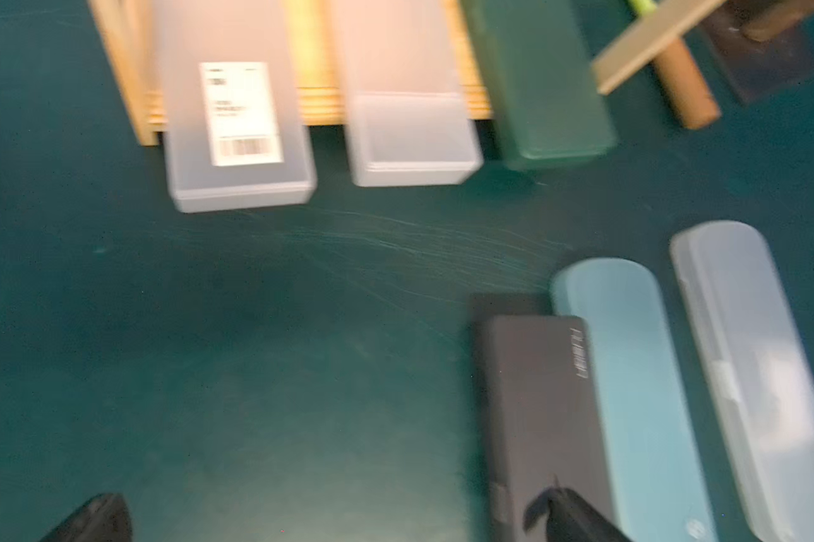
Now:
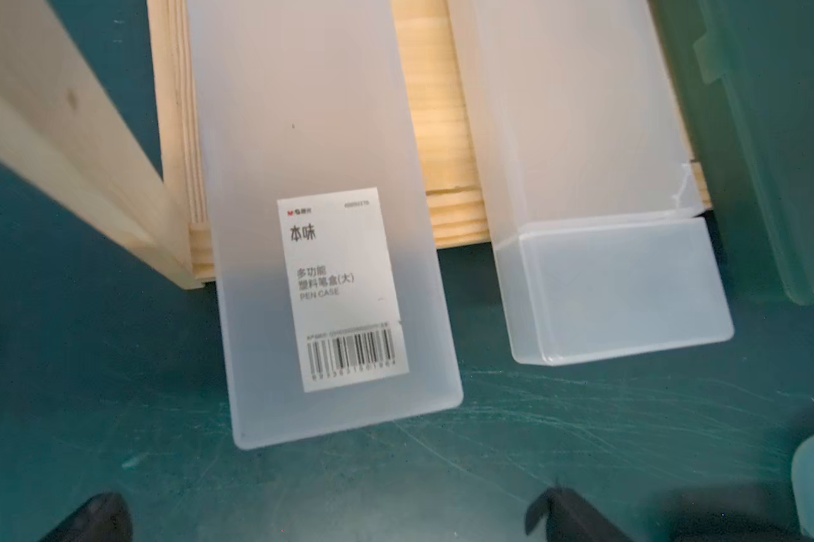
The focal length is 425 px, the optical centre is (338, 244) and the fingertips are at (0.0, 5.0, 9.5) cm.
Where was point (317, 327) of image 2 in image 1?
[225, 132]
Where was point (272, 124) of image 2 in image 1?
[199, 23]
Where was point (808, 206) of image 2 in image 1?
[532, 103]
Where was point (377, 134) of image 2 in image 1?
[267, 36]
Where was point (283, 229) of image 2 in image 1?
[204, 79]
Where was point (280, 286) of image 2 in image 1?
[202, 109]
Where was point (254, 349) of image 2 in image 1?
[186, 140]
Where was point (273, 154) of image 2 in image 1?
[199, 39]
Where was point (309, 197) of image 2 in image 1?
[222, 63]
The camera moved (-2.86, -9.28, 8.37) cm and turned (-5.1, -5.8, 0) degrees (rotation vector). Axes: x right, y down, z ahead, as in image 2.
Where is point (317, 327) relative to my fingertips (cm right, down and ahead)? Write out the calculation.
Same point in image 1: (225, 132)
Lens distortion: small
With the camera's turn undone = (225, 132) rotated by (5.1, 5.8, 0) degrees = (268, 93)
Shift in y = 93 − 327 = -234 px
Pixels from centre = 93 − 244 = -151 px
Depth = (focal length × move down − pixels from centre × move ahead) ÷ shift = (425 × (-9.28) − (-151) × 8.37) ÷ (-234) = (-3944 − (-1263.87)) ÷ (-234) = -2680.13 ÷ (-234) = 11.5 cm
Right of the camera = (x − centre x) × depth ÷ focal length = (317 − 338) × 11.5 ÷ 425 = -0.6 cm
Down from the camera = (y − centre y) × depth ÷ focal length = (327 − 244) × 11.5 ÷ 425 = 2.2 cm
From the fingertips = (right, down, depth) − fingertips = (-0.6, 2.2, 11.5) − (0.0, 5.0, 9.5) = (-0.6, -2.8, 2.0) cm
Would closing now pinch that exact spot? no
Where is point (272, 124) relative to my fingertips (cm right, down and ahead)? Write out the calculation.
Same point in image 1: (199, 23)
Lens distortion: small, but non-square pixels can throw off triangulation
Estimated depth ≈ 13.7 cm
Right of the camera ≈ -2.1 cm
Down from the camera ≈ -3.6 cm
From the fingertips = (right, down, depth) − fingertips = (-2.1, -3.6, 13.7) − (0.0, 5.0, 9.5) = (-2.1, -8.6, 4.2) cm
Would closing now pinch that exact spot? no
